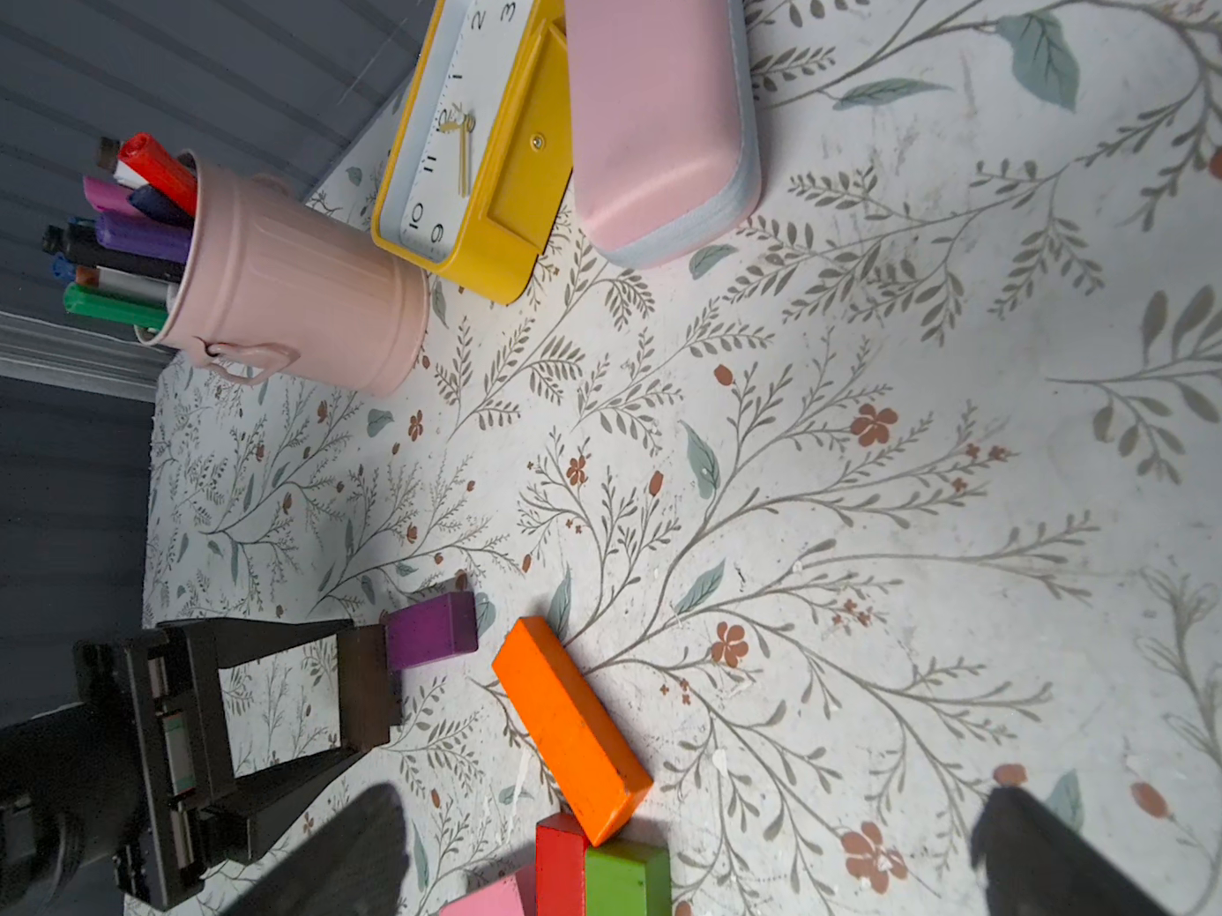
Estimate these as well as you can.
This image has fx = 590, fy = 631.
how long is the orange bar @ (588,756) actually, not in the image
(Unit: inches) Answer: about 3.5 inches
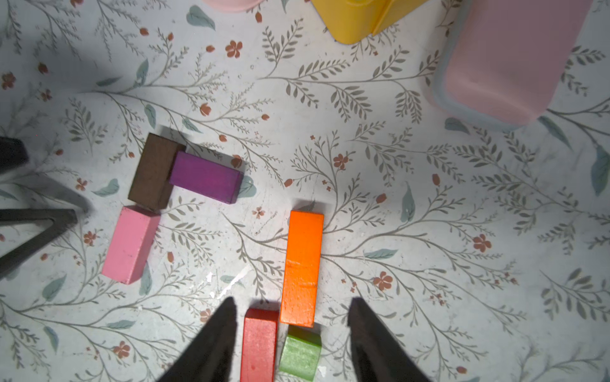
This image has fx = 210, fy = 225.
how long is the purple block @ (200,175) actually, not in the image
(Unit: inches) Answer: about 2.4 inches
